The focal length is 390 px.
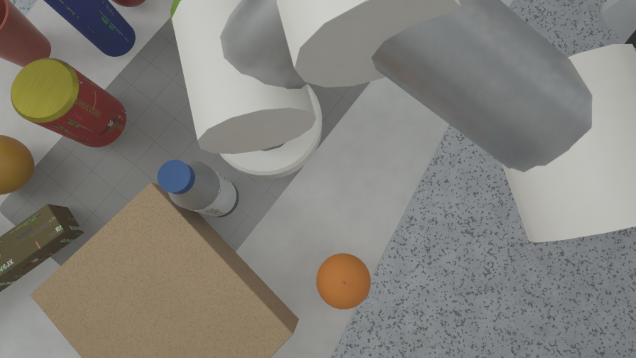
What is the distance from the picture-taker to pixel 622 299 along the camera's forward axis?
3.952 ft

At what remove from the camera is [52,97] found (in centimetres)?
41.5

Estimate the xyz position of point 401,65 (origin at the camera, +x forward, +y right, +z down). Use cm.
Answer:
(25.6, 5.5, -7.4)

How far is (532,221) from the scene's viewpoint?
292mm

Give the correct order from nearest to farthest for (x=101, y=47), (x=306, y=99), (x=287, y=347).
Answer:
(x=306, y=99) → (x=287, y=347) → (x=101, y=47)

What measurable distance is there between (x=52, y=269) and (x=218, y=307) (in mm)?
253

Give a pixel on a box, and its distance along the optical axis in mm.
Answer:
(162, 290), 401 mm

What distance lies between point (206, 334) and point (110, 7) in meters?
0.40

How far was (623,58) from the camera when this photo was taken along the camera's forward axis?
0.854ft

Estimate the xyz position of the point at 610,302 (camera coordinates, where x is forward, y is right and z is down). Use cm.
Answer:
(120.4, 90.0, 37.9)

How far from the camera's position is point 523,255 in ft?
4.05

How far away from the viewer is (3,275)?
456mm

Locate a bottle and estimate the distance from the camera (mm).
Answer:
(198, 187), 375 mm

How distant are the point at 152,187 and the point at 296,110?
0.650 feet

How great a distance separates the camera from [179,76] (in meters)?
0.54

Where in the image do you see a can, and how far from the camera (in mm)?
[67, 103], 414 mm

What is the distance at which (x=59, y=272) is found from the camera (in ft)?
1.33

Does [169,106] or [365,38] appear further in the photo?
[169,106]

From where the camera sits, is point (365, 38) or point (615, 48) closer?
point (365, 38)
